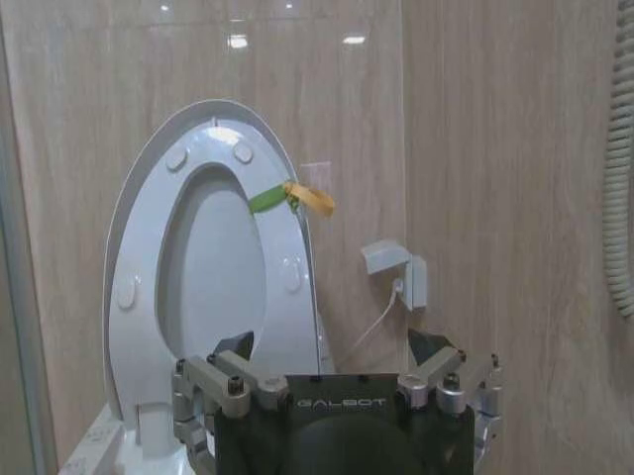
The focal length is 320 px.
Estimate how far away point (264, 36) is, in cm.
86.4
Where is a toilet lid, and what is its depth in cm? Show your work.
Location: (203, 271)
Edge pixels: (105, 267), (310, 252)
Size in the image = sqrt((310 - 105)^2 + (267 - 252)^2) = 206 px
Actual size ≈ 36.8 cm
Depth = focal length * actual size / size in the image = 320 * 36.8 / 206 = 57.2 cm
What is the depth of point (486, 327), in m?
0.559
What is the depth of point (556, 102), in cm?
39.0
